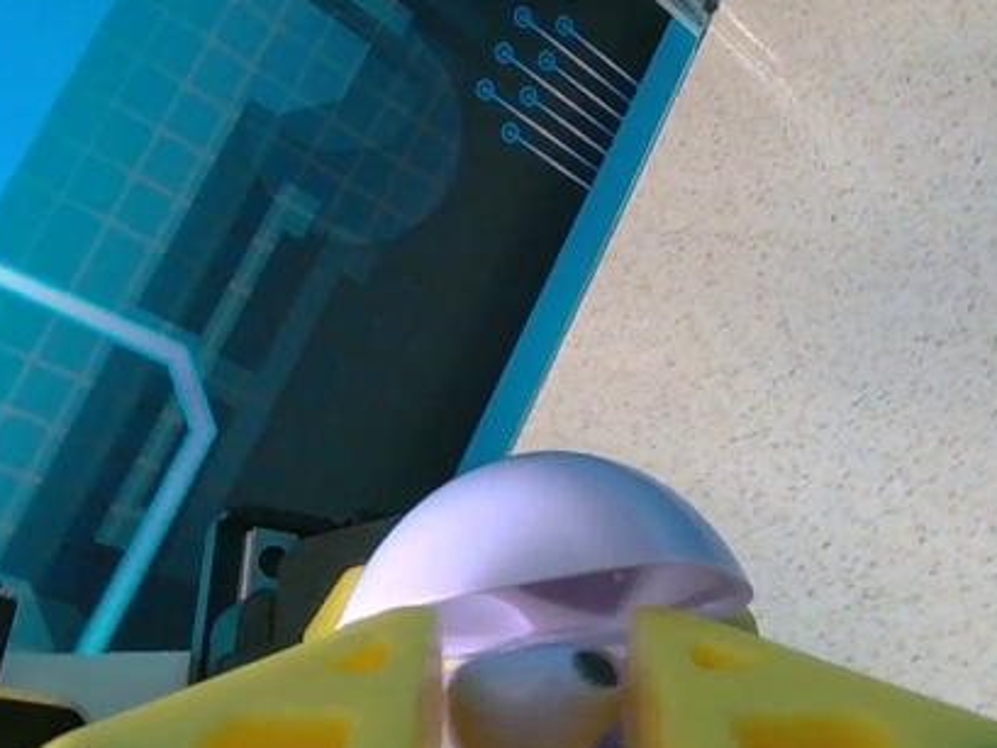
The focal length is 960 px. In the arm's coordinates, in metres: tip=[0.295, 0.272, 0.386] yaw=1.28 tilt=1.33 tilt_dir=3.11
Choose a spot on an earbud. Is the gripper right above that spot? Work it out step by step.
Earbud: pixel (532, 707)
Spot straight below the gripper: (536, 656)
Error right in the picture ≈ -0.001 m
Error up in the picture ≈ -0.004 m
Picture right, in the arm's axes = (cos(yaw), sin(yaw)) = (cos(1.28), sin(1.28)) = (0.287, 0.958)
Picture up, in the arm's axes = (-sin(yaw), cos(yaw)) = (-0.958, 0.287)
Move = error right × picture right + error up × picture up = -0.001 × (0.287, 0.958) + (-0.004) × (-0.958, 0.287) = (0.004, -0.002) m
Goal = tip + move = (0.295, 0.272) + (0.004, -0.002) = (0.299, 0.270) m
Distance to move = √(0.004² + (-0.002)²) = 0.004 m
Lined up (within 0.02 m)? 0.004 < 0.02, so yes
